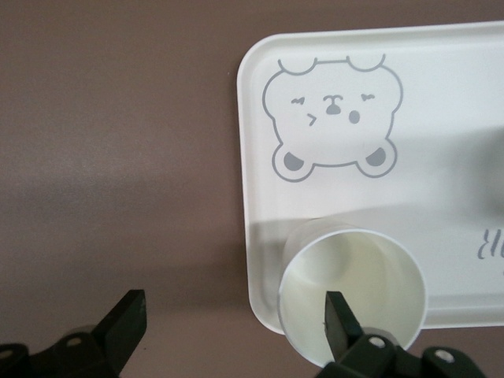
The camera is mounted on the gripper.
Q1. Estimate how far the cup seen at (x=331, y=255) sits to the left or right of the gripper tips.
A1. 70 millimeters to the right

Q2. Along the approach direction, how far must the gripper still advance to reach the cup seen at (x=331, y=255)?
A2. 73 millimeters

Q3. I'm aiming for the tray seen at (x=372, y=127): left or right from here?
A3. Right

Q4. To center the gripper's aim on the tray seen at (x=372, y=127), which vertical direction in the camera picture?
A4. Up

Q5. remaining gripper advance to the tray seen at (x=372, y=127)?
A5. 73 millimeters

